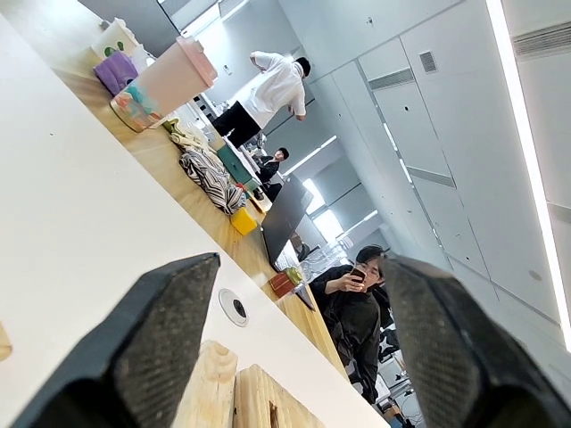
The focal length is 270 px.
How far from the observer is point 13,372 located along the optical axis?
117mm

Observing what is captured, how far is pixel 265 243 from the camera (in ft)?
2.671

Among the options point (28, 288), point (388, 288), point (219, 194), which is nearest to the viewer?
point (388, 288)

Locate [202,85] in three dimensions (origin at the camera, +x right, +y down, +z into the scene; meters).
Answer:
(-0.161, -0.264, 0.476)

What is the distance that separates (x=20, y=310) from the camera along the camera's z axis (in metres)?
0.135

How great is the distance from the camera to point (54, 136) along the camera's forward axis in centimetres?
24.4

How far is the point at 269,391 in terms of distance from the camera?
24.0 centimetres

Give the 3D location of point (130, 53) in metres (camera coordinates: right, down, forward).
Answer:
(-0.321, -0.357, 0.531)

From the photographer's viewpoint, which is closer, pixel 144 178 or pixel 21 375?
pixel 21 375

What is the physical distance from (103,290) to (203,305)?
146 mm

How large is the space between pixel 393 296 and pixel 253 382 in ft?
0.636

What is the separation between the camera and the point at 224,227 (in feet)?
1.849

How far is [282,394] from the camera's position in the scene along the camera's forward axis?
0.256m

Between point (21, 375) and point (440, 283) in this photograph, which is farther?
point (21, 375)

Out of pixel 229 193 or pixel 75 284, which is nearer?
pixel 75 284

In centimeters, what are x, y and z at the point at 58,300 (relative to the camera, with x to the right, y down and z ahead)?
(-13.8, 3.8, 15.8)

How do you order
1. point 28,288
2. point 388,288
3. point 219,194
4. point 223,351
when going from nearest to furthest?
point 388,288
point 28,288
point 223,351
point 219,194

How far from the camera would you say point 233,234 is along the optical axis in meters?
0.596

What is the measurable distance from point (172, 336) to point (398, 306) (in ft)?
0.213

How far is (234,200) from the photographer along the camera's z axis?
67.0 cm

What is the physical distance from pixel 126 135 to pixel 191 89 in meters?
0.143

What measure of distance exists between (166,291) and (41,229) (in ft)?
0.577

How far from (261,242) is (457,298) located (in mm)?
742
